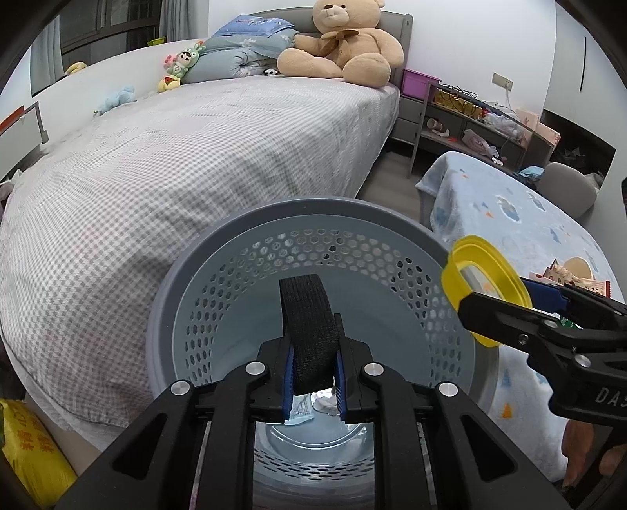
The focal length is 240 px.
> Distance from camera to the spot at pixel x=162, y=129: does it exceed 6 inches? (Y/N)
Y.
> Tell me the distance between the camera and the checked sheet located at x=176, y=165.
Maybe 7.8 inches.
